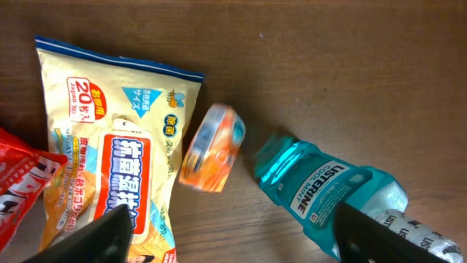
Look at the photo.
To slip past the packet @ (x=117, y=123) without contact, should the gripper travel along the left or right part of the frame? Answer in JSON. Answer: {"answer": "right"}
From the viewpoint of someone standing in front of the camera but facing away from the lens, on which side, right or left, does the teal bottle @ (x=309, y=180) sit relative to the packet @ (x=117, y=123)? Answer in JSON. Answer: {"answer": "right"}
